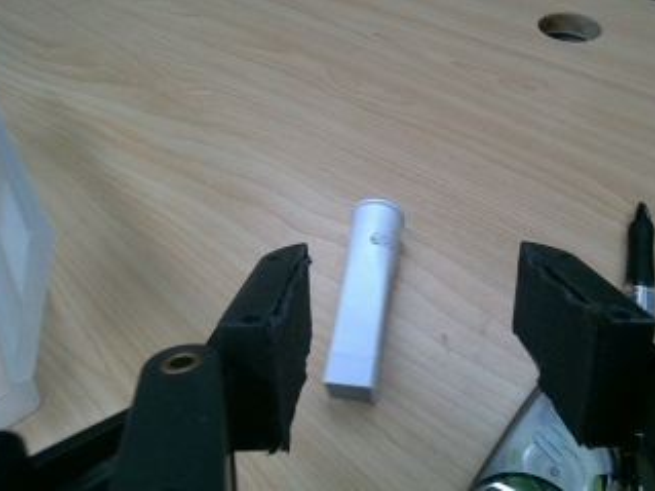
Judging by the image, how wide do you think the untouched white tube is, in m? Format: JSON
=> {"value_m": 0.019}
